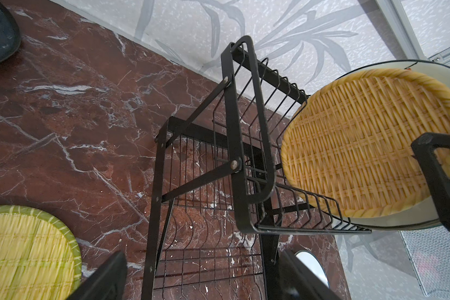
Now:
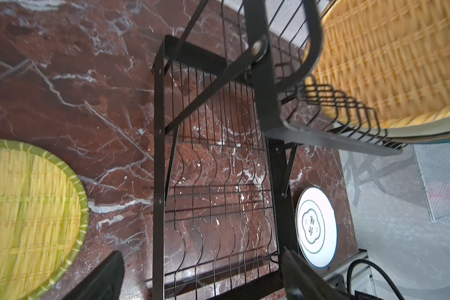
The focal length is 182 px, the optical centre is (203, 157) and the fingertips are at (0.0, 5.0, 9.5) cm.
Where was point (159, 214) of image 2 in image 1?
[149, 282]
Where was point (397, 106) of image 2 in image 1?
[354, 198]
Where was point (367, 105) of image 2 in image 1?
[332, 194]
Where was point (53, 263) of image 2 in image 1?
out of view
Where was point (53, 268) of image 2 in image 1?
out of view
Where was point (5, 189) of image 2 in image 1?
[7, 253]
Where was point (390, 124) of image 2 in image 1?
[349, 213]
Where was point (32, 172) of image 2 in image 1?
[36, 236]
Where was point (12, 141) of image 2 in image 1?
[25, 206]
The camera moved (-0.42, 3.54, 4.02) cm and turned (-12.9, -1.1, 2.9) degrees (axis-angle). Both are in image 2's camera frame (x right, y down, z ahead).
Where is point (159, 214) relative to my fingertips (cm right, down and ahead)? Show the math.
Same point in image 1: (149, 282)
Lens distortion: small, but non-square pixels can throw off triangulation
Depth ≈ 24.7 cm
Right of the camera ≈ -5.9 cm
Down from the camera ≈ 7.2 cm
Offset = (right, down, depth) − fingertips = (-5.9, 7.2, 24.7) − (0.0, 5.0, 9.5) = (-5.9, 2.2, 15.2) cm
Between the fingers? no
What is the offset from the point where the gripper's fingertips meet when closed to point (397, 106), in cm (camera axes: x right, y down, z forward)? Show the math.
Same point in image 1: (354, 198)
Lens distortion: small, but non-square pixels can throw off triangulation
Depth ≈ 18.2 cm
Right of the camera ≈ 19.5 cm
Down from the camera ≈ -4.8 cm
Offset = (right, down, depth) − fingertips = (19.5, -4.8, 18.2) − (0.0, 5.0, 9.5) = (19.5, -9.8, 8.7) cm
Between the fingers? no
